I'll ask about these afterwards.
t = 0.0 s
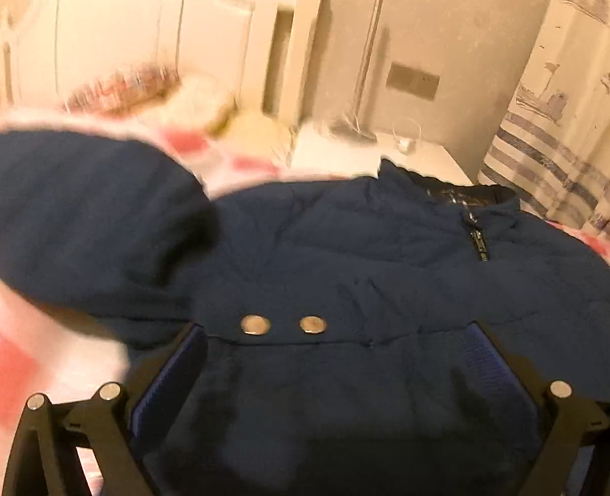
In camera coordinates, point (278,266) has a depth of 0.221m.
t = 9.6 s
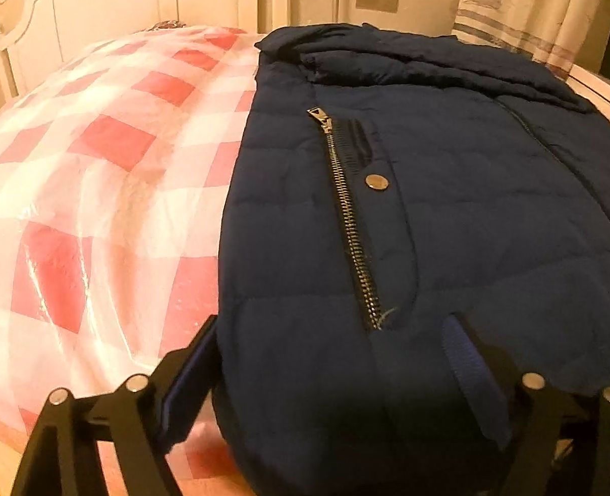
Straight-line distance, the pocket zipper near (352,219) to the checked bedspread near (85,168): 0.181m.
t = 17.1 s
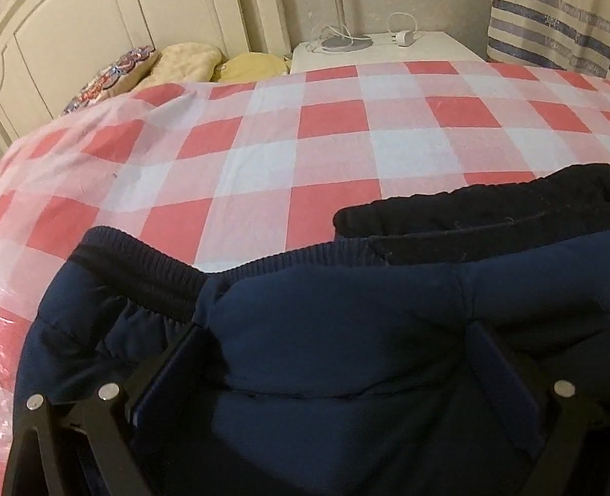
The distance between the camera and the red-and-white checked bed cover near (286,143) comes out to 0.234m.
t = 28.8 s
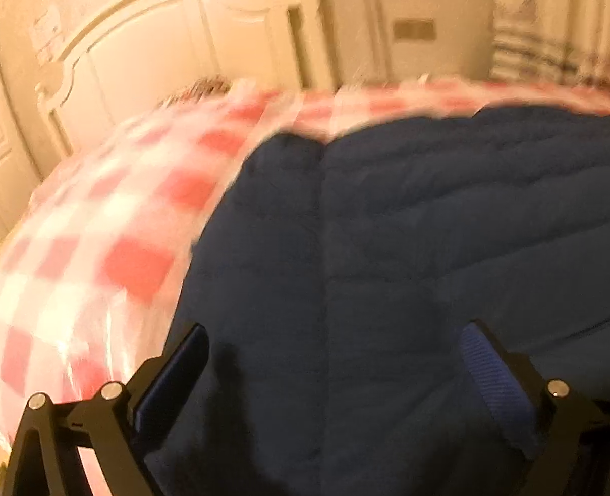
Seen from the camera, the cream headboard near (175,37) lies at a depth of 0.974m.
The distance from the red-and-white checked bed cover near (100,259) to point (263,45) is 1.106m.
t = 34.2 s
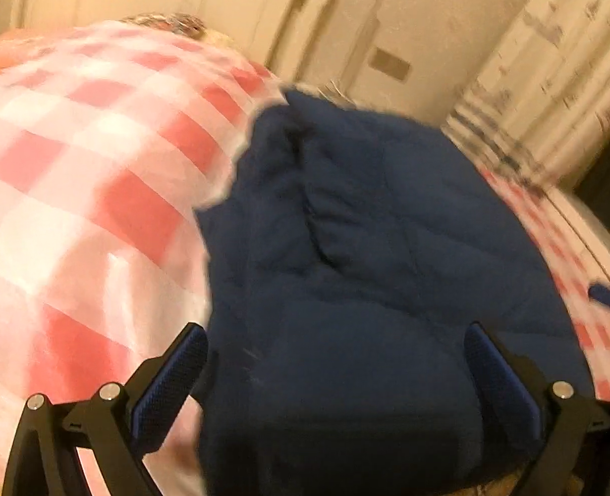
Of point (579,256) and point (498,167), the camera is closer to point (579,256).
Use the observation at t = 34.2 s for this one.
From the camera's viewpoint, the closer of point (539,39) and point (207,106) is point (207,106).
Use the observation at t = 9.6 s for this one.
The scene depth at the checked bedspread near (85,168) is 0.170m.
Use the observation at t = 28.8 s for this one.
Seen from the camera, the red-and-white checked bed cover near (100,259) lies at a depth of 0.218m.
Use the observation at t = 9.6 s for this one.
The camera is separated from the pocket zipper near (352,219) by 0.150m.
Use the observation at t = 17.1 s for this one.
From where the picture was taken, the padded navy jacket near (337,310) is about 0.094m away.
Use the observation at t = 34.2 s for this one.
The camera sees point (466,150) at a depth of 0.990m.
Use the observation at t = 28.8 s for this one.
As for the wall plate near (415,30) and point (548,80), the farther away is the wall plate near (415,30).
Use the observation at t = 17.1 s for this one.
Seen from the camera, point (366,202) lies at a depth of 0.183m.
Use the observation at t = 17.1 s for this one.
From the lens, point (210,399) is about 0.095m away.
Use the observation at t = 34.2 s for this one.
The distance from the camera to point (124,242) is 0.161m.
